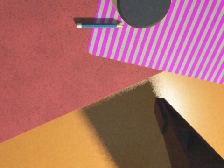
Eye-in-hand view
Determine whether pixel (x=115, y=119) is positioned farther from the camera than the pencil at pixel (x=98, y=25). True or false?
True
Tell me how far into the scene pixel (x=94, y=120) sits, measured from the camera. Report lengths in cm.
144 cm
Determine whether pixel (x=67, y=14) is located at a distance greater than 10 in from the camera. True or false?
True
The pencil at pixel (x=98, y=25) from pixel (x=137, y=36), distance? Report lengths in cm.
8 cm
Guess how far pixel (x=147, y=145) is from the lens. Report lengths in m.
1.56 m
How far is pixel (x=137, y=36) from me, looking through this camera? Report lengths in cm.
46 cm
